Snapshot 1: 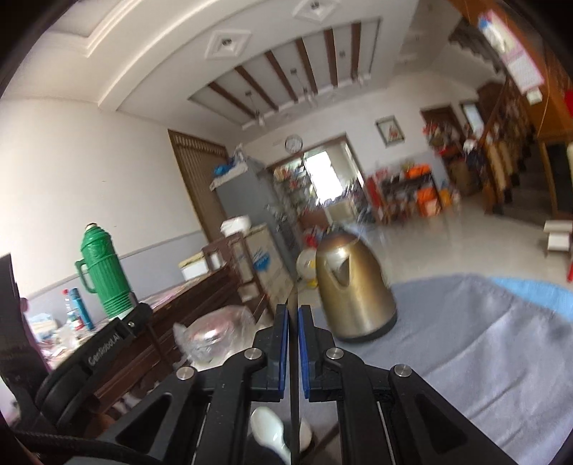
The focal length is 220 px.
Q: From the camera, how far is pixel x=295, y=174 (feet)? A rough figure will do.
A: 15 ft, roughly.
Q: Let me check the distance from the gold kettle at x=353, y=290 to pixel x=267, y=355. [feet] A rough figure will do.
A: I'd say 1 ft.
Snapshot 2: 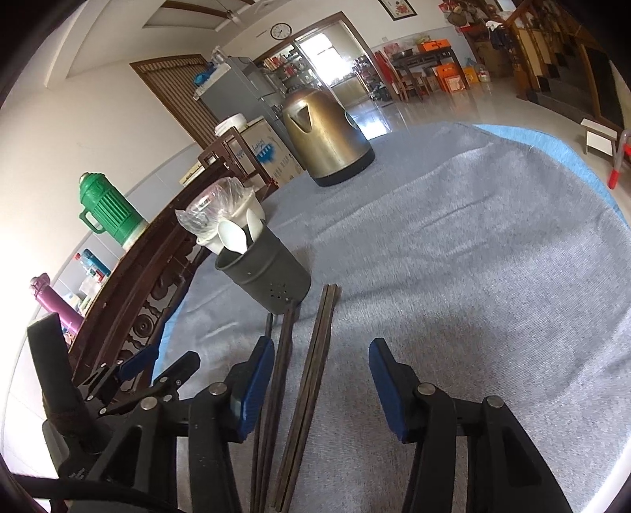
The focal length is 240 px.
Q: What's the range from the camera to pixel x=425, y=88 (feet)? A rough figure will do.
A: It's 9 ft away.
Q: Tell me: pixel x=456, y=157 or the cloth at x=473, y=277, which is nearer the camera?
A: It looks like the cloth at x=473, y=277 is nearer.
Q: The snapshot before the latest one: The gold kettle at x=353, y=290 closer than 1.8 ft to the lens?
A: yes
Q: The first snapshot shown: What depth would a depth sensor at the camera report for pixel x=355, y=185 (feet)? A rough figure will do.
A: Maybe 14 ft.
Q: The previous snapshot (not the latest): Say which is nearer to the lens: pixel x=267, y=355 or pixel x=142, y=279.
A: Pixel x=267, y=355 is the nearer one.
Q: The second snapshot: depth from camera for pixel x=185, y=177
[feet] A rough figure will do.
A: Close to 5 ft.
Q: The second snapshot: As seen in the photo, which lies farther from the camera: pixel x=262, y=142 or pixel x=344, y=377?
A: pixel x=262, y=142
